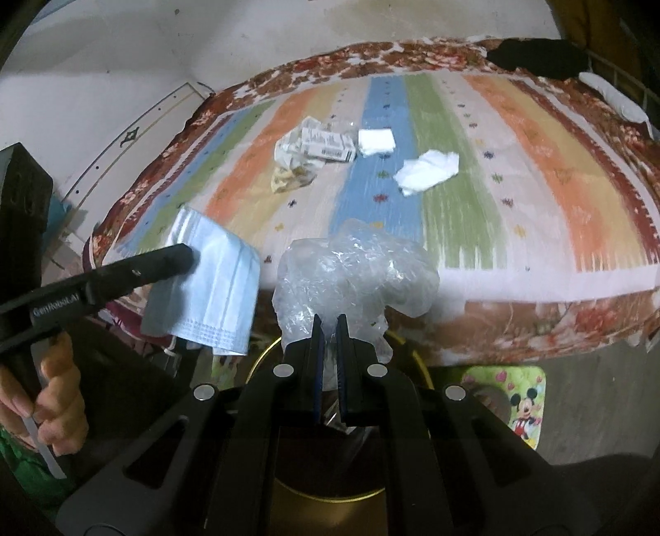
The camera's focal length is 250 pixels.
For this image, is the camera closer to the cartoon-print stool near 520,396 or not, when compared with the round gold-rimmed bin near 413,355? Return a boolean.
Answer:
False
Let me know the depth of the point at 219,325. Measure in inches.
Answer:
6.1 inches
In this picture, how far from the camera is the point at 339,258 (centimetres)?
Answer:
13.6 centimetres
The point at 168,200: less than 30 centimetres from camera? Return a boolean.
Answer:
False
